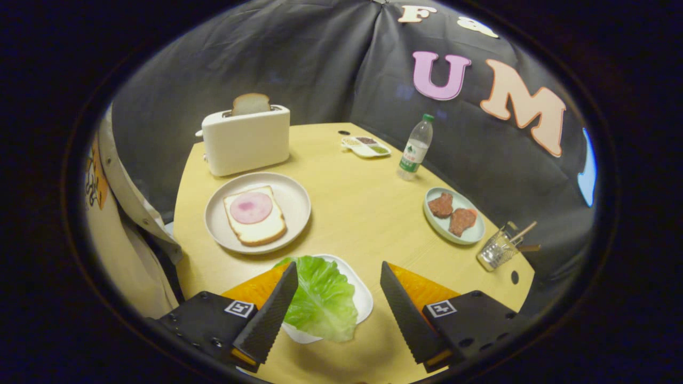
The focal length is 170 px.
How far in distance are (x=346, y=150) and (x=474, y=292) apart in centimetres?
60.0

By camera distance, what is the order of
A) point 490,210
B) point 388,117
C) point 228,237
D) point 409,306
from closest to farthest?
point 409,306
point 228,237
point 490,210
point 388,117

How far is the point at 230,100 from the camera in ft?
1.95

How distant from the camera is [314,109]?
854mm

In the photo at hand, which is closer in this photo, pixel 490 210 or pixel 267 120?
pixel 267 120

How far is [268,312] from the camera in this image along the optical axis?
6.7 centimetres

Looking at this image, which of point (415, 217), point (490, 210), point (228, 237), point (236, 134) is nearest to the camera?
point (228, 237)

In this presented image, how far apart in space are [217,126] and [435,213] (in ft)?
1.83

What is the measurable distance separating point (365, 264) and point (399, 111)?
2.481 ft

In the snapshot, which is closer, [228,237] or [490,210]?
[228,237]

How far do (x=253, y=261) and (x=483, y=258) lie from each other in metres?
0.47

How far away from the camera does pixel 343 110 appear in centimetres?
89.9

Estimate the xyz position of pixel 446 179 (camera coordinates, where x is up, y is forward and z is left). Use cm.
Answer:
(9.0, 61.9, -40.3)

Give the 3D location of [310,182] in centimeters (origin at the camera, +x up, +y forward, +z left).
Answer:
(4.7, 42.4, 8.7)

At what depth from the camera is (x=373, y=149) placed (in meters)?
0.61

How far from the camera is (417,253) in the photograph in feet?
1.03

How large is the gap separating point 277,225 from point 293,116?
834 mm

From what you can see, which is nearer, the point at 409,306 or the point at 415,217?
the point at 409,306

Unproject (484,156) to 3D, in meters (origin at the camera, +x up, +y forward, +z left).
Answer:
(0.168, 0.441, -0.474)

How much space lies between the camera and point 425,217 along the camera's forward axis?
400 millimetres

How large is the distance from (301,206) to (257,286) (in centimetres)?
24.7

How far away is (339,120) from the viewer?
94.6cm

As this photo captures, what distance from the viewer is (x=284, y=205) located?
33.3 cm
